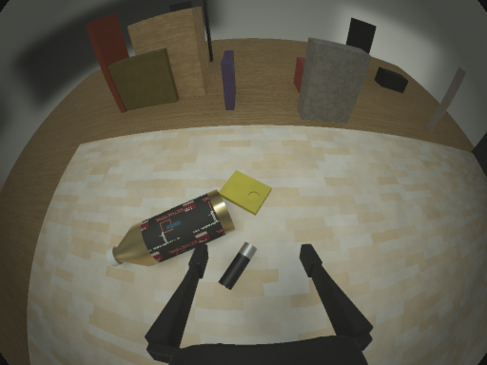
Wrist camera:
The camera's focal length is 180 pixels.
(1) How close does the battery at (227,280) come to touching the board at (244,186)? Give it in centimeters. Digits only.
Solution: 5.0
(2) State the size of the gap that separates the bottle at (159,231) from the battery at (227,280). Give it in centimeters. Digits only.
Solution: 2.2
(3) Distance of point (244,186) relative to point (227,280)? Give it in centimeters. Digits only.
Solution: 15.5
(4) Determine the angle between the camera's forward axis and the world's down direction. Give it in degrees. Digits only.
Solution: 34
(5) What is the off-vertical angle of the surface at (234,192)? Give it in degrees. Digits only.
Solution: 90
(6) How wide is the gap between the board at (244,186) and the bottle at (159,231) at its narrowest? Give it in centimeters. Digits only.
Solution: 1.4
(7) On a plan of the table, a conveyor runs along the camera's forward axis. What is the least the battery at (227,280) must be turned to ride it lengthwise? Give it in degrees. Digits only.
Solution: 34
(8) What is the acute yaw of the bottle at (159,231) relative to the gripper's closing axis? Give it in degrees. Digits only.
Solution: 27
